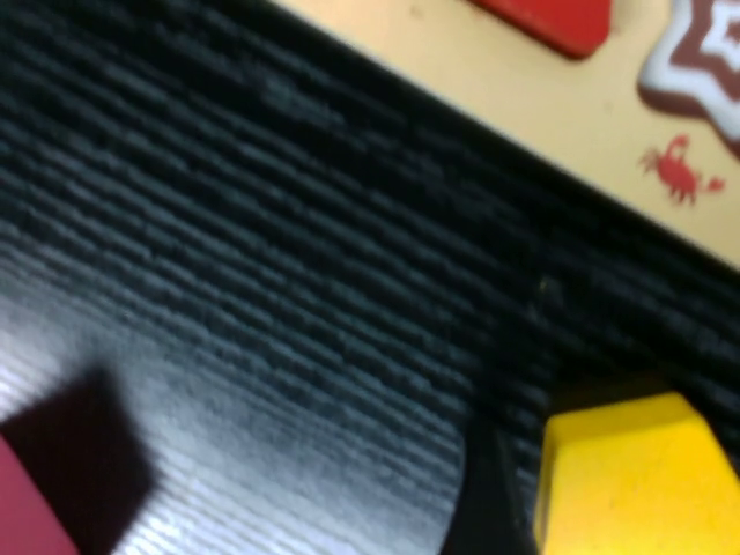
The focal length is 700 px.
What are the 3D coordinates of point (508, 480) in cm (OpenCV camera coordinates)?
(1.9, 2.6, 9.3)

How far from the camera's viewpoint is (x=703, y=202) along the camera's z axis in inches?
4.59

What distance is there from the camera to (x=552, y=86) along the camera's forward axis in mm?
114

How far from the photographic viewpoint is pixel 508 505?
0.281ft

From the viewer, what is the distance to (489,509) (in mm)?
84

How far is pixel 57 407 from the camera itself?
141 millimetres

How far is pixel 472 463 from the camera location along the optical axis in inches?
3.85

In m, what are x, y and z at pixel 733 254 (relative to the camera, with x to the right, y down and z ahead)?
(0.062, -0.005, 0.118)

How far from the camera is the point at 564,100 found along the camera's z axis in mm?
114

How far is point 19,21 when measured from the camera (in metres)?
0.121

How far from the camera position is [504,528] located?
3.16 inches
